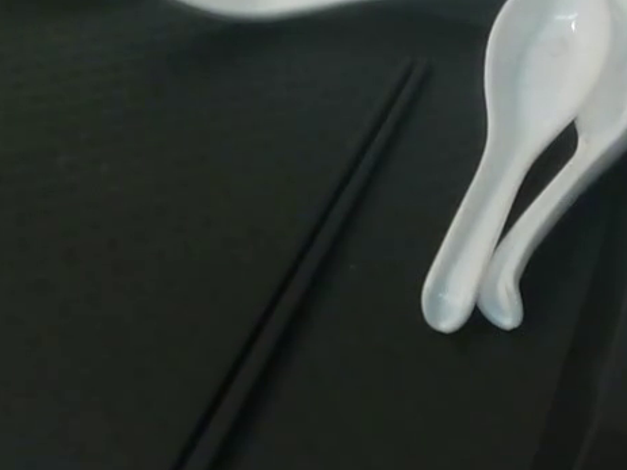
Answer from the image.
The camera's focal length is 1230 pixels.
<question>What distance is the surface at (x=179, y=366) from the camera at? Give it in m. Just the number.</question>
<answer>0.33</answer>
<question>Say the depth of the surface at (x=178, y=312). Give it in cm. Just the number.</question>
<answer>34</answer>
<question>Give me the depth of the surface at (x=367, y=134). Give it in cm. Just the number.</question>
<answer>41</answer>
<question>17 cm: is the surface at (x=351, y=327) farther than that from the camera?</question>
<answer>yes</answer>
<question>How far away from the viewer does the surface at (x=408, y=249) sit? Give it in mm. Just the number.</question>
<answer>362</answer>
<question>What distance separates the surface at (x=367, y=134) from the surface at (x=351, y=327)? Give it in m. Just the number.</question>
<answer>0.09</answer>
